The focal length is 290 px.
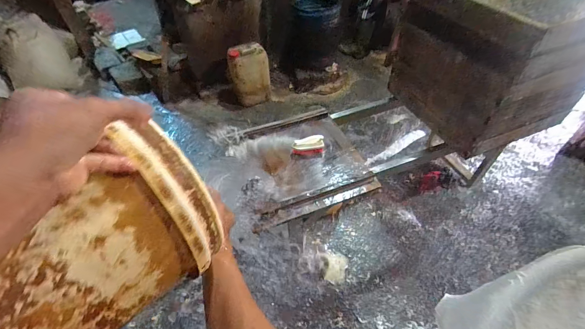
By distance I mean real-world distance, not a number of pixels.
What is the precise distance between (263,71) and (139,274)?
2000mm

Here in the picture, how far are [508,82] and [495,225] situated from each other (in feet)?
3.225

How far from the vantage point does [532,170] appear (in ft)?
5.895

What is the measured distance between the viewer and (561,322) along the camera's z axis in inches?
16.72

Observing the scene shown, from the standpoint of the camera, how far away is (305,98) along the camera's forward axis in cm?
232.4

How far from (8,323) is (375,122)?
6.935 ft

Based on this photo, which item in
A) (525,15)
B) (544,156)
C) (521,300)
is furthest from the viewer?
(544,156)

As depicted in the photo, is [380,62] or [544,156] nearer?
[544,156]

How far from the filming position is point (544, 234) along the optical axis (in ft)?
4.899

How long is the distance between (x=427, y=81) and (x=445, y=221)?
2.567ft

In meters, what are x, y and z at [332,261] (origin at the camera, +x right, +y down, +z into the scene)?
(0.201, 0.488, 1.451)

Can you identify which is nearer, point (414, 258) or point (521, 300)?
point (521, 300)

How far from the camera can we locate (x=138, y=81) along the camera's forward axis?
2.365m

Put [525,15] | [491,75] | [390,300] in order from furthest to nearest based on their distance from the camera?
[390,300] → [491,75] → [525,15]

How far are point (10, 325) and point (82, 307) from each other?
0.155 feet

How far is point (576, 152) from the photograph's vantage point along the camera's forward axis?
1.738m

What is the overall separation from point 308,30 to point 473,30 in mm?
1542

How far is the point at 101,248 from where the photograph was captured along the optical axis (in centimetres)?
27.1

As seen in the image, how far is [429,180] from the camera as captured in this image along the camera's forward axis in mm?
1694

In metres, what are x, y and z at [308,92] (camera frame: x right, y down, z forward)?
(0.129, -0.576, 2.314)

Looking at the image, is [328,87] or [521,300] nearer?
[521,300]

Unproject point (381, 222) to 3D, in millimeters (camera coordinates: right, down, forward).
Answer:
(494, 318, 1594)

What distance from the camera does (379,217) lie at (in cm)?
161.6
